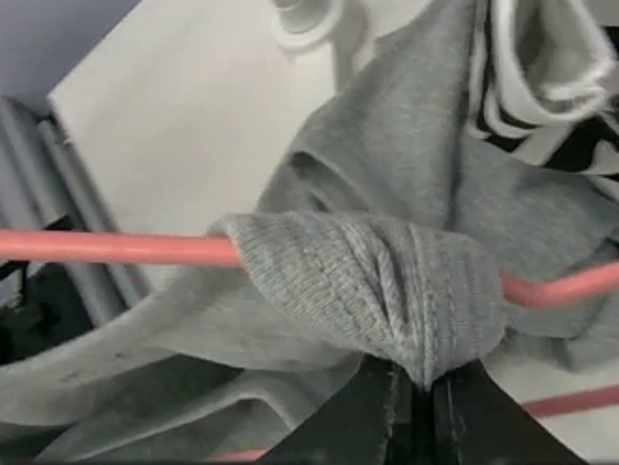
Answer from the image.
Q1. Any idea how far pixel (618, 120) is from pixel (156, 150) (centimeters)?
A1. ~37.1 cm.

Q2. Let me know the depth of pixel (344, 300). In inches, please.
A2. ~4.5 in.

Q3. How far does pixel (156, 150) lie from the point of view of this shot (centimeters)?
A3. ~54.5 cm.

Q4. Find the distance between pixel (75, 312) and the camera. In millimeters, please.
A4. ~510 mm.

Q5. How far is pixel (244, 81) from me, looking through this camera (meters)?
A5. ~0.523 m.

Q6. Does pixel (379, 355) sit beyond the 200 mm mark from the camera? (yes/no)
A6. No.

